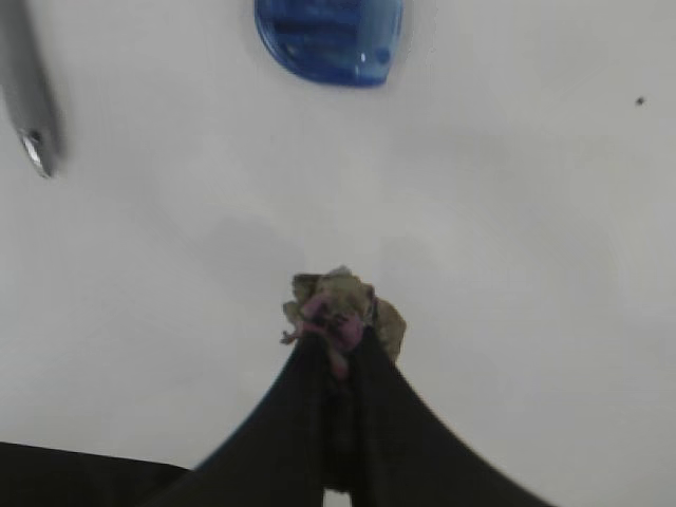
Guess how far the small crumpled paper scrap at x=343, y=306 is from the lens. 13.2 cm.
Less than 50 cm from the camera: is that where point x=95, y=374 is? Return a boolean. True
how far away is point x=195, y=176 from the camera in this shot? 17.9 cm.
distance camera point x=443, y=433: 7.6 cm.
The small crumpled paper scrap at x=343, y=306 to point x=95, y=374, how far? 13.5 cm.
